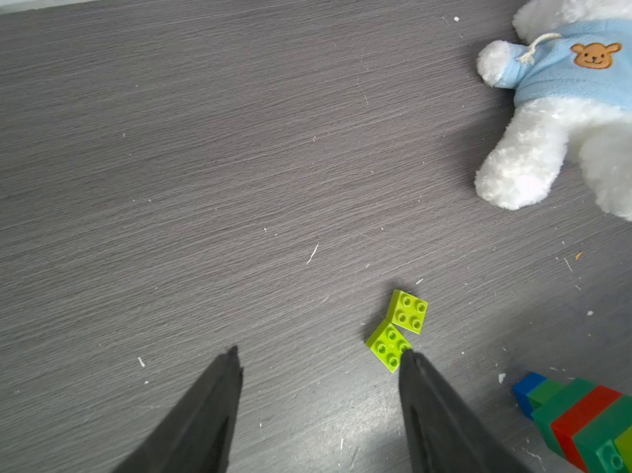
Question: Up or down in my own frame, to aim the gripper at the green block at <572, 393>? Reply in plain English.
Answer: Shift down.

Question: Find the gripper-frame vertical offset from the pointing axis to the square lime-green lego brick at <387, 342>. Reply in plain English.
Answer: It's 14.5 cm down.

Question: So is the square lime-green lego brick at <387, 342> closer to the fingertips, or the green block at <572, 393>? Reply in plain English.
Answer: Closest is the square lime-green lego brick.

